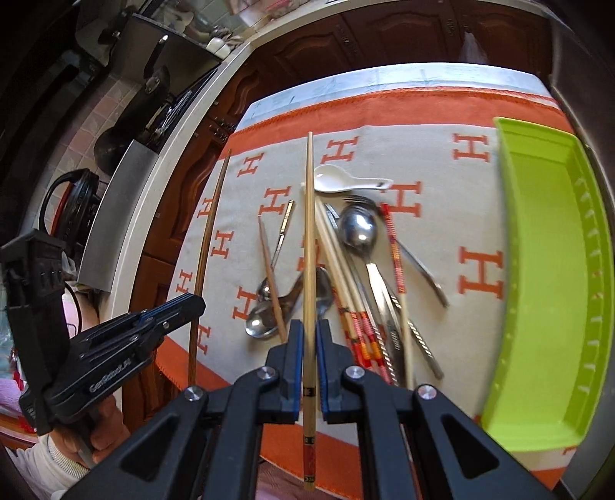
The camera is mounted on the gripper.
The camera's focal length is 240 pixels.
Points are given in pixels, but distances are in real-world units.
The point at [205, 219] and the point at [336, 116] are 29.4 centimeters apart.
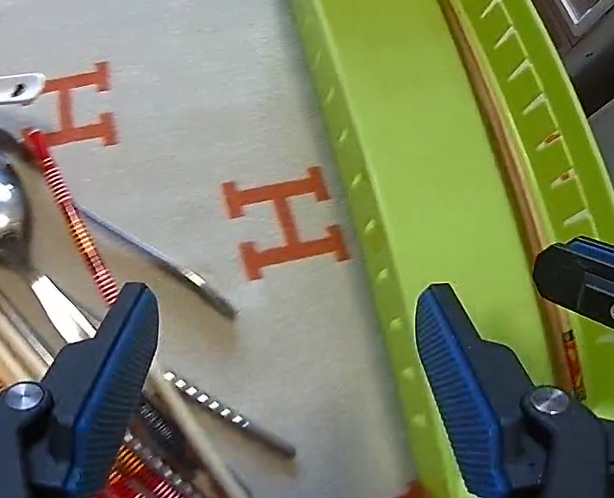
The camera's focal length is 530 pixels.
The point at [196, 447] and the point at [269, 2] are 21.7 centimeters apart.
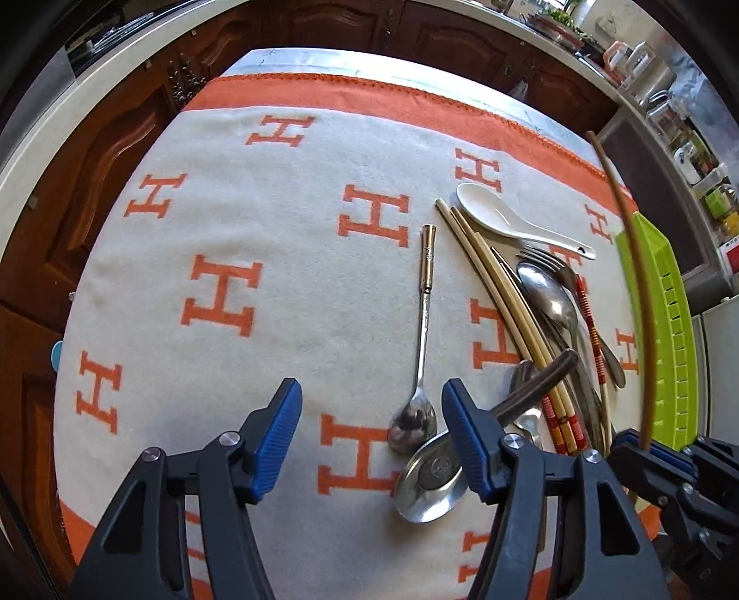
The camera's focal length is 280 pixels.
The point at [196, 243] and the point at [437, 252] are 15.7 centimeters apart.
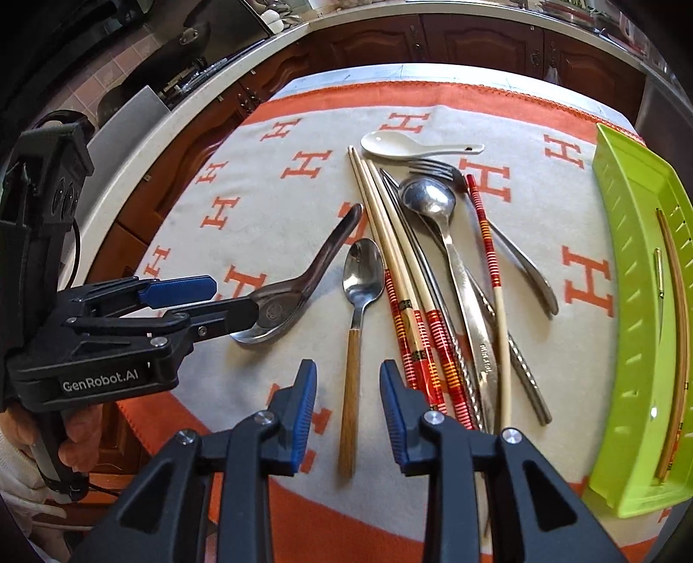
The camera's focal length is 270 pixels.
The point at [266, 152] and the point at [165, 142] are 23.4 centimeters apart.
